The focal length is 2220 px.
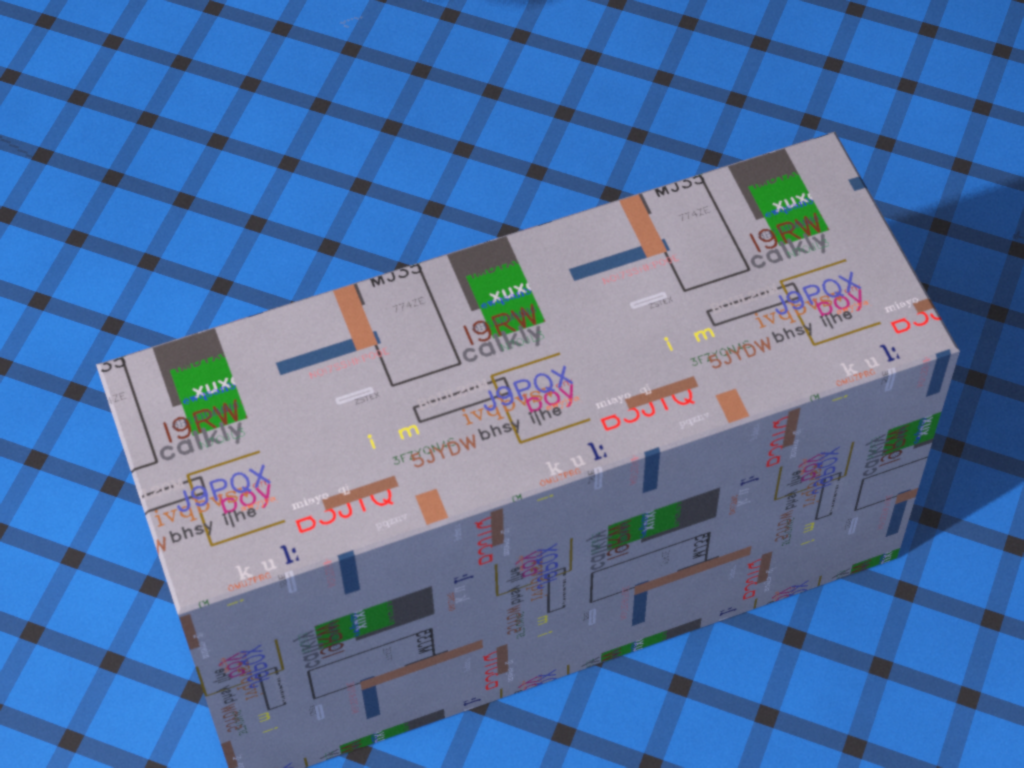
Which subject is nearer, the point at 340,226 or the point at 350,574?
the point at 350,574

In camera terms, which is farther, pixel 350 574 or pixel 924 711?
pixel 924 711

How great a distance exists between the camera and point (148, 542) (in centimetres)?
53.1

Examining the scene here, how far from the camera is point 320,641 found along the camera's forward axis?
0.449 metres

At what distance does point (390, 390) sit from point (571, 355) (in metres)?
0.037

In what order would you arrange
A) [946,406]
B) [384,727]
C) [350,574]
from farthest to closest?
[946,406]
[384,727]
[350,574]

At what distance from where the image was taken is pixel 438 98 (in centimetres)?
59.9

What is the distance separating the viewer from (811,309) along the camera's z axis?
1.478 feet

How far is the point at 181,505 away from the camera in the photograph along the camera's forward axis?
42.9 cm

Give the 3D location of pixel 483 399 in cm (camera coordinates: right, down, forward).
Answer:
(-0.6, 0.3, 44.0)

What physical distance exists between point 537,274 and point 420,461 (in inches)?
1.95

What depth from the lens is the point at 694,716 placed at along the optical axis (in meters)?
0.506

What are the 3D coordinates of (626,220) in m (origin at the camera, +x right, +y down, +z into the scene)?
(0.024, -0.034, 0.462)

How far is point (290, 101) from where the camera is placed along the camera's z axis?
0.599 m

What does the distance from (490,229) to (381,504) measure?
6.39 inches

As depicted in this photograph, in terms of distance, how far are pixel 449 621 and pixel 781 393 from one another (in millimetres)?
85

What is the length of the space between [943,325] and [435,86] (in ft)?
0.654

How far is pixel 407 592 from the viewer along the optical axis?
17.53 inches

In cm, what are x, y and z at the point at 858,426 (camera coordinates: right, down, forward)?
(7.1, 0.9, 45.8)

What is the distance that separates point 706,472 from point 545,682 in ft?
0.278

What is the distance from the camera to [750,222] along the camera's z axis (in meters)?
0.462

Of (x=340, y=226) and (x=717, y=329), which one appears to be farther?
(x=340, y=226)

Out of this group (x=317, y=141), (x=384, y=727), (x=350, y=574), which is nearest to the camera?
(x=350, y=574)
